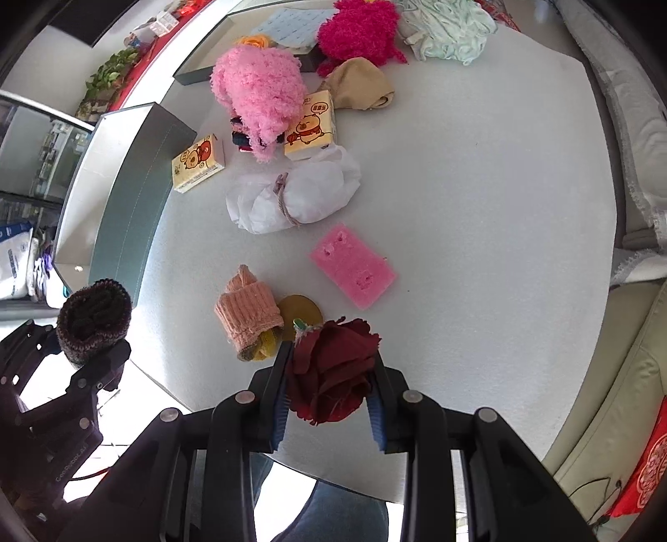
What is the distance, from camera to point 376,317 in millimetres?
236

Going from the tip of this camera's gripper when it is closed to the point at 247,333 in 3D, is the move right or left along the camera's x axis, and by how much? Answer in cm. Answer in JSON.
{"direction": "left", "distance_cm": 7.0}

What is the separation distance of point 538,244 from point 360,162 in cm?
20.7

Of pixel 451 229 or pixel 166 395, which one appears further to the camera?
pixel 166 395

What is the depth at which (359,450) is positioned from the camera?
0.769 ft

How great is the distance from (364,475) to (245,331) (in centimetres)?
20.6

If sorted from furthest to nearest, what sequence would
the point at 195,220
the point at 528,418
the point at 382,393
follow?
the point at 195,220, the point at 528,418, the point at 382,393

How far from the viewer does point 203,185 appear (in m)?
0.288

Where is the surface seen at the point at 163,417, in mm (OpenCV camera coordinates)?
(-55, 43, 65)

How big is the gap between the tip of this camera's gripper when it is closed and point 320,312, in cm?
11.8

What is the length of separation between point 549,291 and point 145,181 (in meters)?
0.494

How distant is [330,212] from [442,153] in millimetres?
137

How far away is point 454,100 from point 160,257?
432 millimetres

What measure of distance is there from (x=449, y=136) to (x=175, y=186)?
0.335 meters

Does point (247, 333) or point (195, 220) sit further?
point (195, 220)

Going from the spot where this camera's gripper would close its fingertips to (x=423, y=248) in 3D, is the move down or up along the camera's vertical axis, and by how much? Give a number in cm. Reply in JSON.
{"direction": "up", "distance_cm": 7.4}

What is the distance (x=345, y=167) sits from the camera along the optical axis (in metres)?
0.198

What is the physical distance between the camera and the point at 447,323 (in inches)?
8.68

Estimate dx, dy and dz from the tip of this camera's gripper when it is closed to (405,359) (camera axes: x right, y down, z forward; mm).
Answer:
(71, 30, 99)

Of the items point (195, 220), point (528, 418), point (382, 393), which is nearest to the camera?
point (382, 393)

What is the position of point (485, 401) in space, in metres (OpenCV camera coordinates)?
(0.158, 0.114, 0.207)

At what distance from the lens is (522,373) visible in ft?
0.654

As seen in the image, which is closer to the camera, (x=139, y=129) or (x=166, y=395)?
(x=139, y=129)

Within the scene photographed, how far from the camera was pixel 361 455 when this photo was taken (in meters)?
0.233

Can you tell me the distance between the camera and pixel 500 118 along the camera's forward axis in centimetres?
20.2

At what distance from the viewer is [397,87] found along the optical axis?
230 mm

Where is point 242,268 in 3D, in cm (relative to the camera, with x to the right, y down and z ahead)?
(-7.7, -1.8, 22.1)
